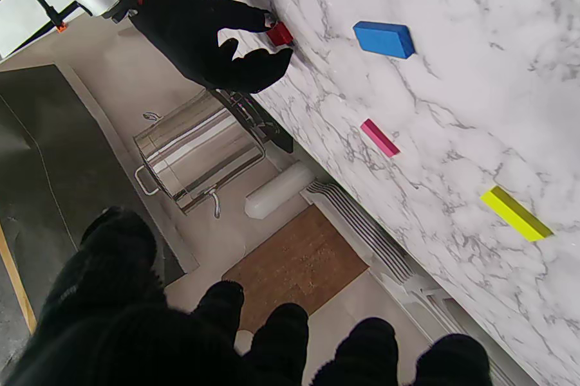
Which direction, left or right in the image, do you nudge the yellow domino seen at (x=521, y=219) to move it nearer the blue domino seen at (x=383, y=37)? Left.
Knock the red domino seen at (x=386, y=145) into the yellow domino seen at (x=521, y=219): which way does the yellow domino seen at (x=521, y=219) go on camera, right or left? Right.
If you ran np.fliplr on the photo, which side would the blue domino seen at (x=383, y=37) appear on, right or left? Left.
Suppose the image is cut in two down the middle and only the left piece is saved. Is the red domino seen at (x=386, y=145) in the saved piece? No.
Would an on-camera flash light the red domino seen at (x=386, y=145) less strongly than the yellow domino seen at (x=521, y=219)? Yes.
